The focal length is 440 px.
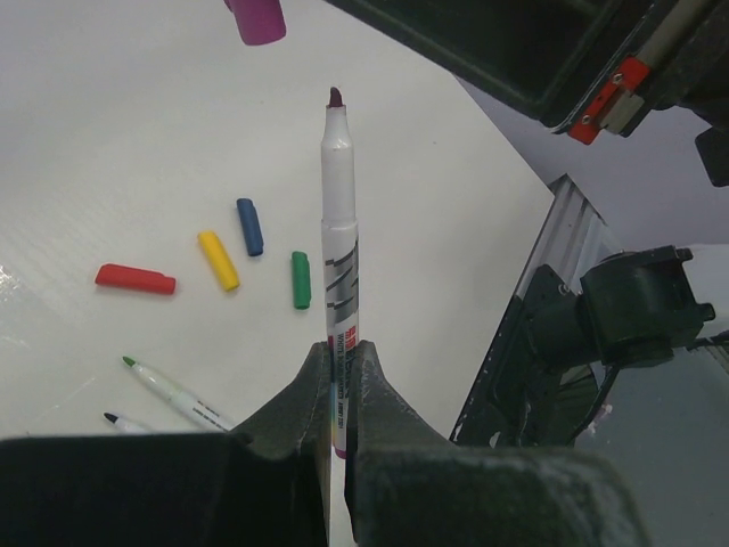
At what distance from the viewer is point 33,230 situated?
24.2cm

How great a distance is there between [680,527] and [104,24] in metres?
0.723

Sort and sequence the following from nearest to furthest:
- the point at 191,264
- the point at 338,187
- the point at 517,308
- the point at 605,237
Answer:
1. the point at 338,187
2. the point at 191,264
3. the point at 517,308
4. the point at 605,237

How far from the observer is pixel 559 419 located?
427mm

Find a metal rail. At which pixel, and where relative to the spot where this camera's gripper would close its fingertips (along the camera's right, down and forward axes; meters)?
(570,228), offset (0.276, -0.090, 0.443)

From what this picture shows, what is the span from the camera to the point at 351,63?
46.2 centimetres

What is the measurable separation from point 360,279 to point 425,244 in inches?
3.63

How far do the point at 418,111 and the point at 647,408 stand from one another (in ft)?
1.481

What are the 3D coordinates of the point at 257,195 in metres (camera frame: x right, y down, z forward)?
(-0.085, -0.062, 0.335)

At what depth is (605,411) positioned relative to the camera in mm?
480

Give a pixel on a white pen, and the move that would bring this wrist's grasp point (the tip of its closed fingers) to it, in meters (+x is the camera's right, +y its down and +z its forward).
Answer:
[338, 262], offset (-0.001, -0.029, -0.024)

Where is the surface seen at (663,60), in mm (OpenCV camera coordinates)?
(63, -46, 94)

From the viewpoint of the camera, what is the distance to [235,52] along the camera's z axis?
1.234 feet

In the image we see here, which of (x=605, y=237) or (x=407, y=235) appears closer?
(x=407, y=235)

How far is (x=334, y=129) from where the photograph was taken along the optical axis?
4.19 inches

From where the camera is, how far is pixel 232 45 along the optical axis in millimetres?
378

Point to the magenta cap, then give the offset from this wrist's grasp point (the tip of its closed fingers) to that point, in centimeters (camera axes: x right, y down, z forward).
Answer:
(259,17), offset (-1.7, -8.2, -5.1)

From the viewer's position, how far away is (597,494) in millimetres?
31

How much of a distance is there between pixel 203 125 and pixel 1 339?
0.630ft

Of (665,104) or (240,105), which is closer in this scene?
(665,104)
